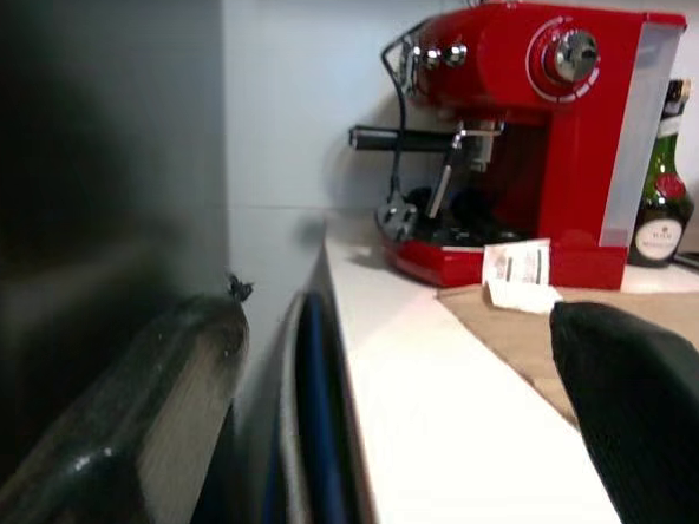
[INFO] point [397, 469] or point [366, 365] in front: point [397, 469]
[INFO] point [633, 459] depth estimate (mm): 73
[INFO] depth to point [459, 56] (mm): 433
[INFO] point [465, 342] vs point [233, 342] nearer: point [233, 342]
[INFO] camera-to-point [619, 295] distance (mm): 466
